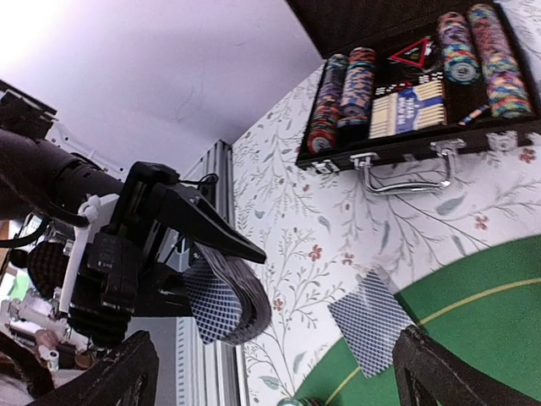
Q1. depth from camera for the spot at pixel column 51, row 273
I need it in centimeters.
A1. 204.2 cm

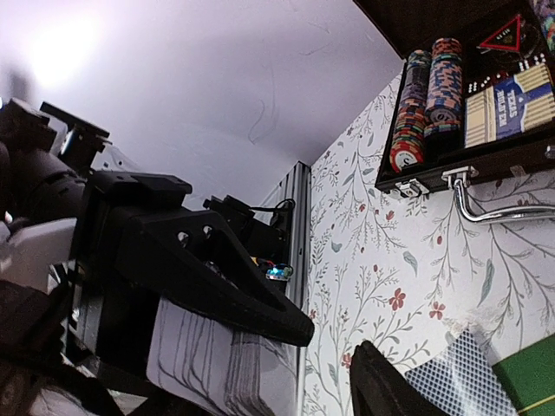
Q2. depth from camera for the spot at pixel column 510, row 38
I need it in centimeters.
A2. 19.5 cm

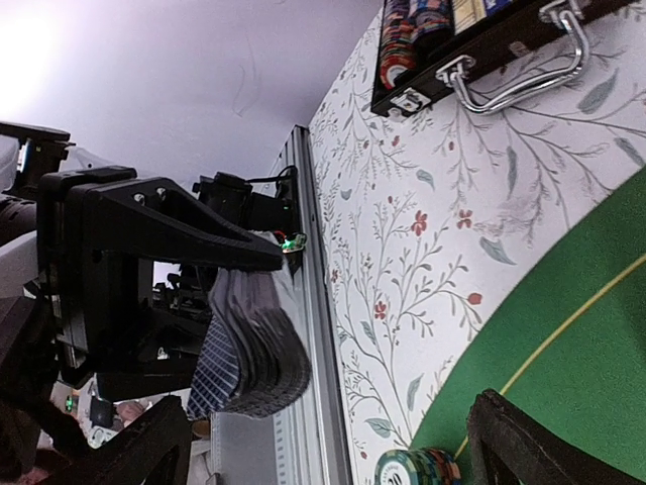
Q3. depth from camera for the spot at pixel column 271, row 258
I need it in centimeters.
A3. 13.0 cm

